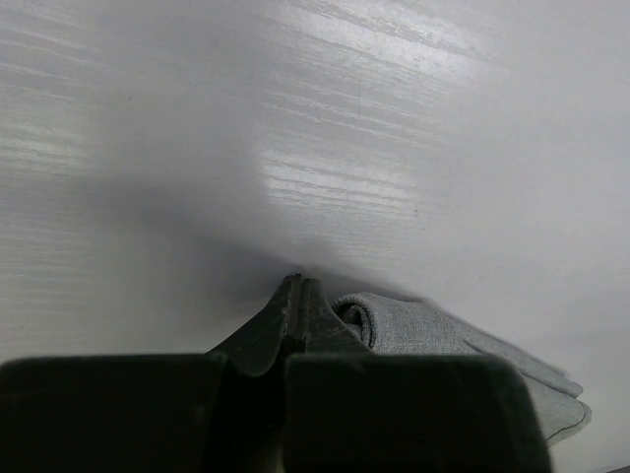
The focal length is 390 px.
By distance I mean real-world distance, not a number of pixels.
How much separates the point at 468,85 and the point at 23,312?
161 millimetres

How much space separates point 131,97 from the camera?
0.097 metres

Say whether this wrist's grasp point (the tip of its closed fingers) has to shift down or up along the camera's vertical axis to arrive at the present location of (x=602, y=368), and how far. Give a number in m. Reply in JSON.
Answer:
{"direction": "down", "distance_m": 0.084}

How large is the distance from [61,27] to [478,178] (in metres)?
0.139

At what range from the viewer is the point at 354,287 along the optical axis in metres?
0.161

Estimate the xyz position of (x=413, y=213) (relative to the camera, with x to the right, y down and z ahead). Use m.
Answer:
(0.037, -0.011, 0.149)

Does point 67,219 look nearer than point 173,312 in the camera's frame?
Yes

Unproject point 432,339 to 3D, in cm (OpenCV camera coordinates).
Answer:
(5.2, 4.4, 17.3)

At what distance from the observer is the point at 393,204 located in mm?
144

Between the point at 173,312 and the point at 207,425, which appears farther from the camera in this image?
the point at 173,312

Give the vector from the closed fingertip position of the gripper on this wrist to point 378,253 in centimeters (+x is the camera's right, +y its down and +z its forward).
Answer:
(3.0, -1.2, 0.6)

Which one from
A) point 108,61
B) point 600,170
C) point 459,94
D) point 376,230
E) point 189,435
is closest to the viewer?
point 189,435

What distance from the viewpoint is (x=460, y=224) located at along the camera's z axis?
161 mm

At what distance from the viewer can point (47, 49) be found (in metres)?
0.087

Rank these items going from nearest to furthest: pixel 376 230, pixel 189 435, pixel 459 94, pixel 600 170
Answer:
pixel 189 435 < pixel 459 94 < pixel 376 230 < pixel 600 170

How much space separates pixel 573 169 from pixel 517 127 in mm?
45

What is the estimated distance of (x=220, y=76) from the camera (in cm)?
10.1

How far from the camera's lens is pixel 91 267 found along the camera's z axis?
119mm

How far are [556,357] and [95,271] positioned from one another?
11.18 inches

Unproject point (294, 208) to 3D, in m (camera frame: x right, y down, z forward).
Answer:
(-0.008, -0.011, 0.131)

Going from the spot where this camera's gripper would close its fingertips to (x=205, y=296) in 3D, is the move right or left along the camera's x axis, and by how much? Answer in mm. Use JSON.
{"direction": "left", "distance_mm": 35}

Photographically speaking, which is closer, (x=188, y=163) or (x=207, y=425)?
(x=207, y=425)

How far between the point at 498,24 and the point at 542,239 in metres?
0.109

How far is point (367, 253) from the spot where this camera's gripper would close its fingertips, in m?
0.028

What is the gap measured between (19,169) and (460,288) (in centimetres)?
17.4

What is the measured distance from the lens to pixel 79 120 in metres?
0.096

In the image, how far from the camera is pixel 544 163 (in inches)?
6.21
